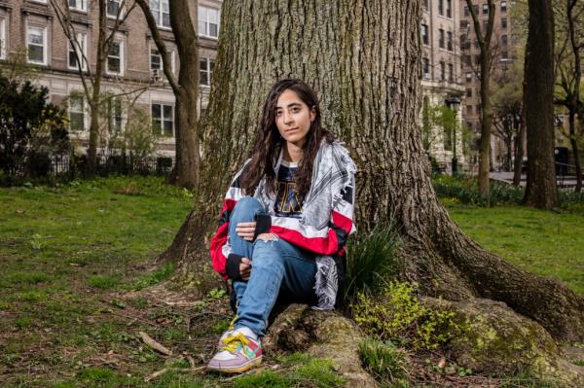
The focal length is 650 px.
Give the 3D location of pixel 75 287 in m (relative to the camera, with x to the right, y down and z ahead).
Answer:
(-1.82, 0.79, 5.49)

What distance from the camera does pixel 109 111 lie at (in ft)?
76.4

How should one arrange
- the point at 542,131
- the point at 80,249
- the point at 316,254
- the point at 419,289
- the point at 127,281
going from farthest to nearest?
the point at 542,131 > the point at 80,249 > the point at 127,281 > the point at 419,289 > the point at 316,254

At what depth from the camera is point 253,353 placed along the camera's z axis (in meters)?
3.38

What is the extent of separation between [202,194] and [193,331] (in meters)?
1.41

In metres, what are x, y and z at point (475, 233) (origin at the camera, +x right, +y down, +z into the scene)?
(3.24, 0.71, 11.53)

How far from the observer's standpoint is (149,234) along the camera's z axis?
31.8 feet

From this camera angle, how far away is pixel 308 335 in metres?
3.78

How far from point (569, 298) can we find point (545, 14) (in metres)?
13.4

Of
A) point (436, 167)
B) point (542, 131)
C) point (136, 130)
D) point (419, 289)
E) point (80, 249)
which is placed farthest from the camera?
point (436, 167)

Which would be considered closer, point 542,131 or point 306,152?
point 306,152

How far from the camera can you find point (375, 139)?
4.77m

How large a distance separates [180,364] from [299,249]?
0.92m

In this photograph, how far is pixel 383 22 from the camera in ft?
15.8

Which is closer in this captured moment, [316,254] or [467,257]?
[316,254]

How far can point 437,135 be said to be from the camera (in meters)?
26.2

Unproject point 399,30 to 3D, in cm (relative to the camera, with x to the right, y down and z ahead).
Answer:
(81, -123, 491)

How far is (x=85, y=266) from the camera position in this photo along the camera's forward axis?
262 inches

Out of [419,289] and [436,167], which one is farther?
[436,167]

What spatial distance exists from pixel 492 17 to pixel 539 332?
15908 mm

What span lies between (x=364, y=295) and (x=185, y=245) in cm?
185

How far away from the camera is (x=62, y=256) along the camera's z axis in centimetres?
729

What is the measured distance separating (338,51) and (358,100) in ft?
1.27
